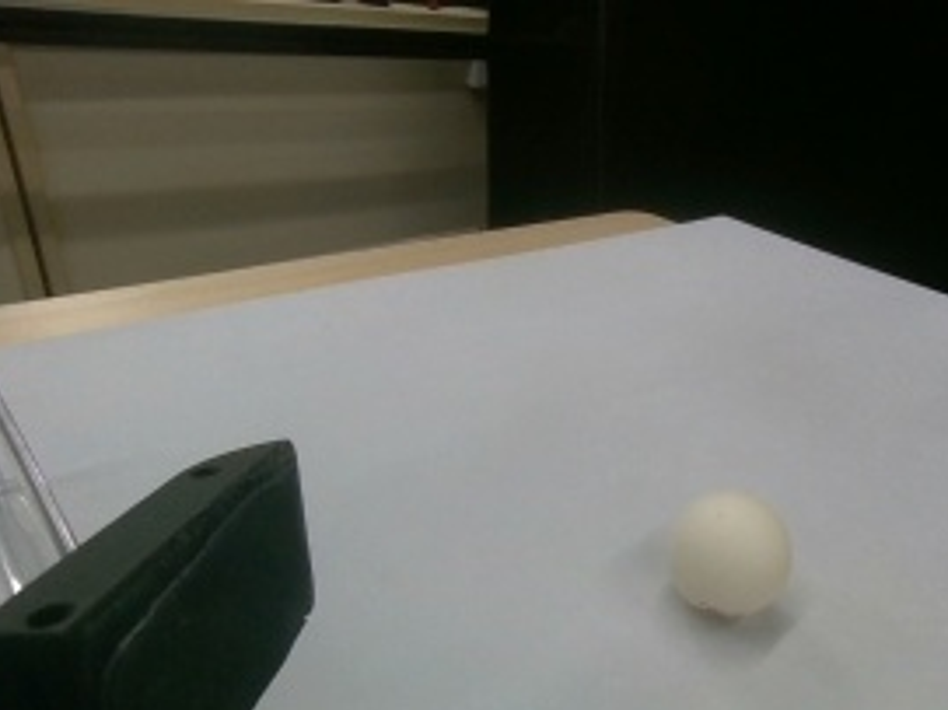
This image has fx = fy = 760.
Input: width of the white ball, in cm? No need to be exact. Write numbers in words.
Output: Four centimetres
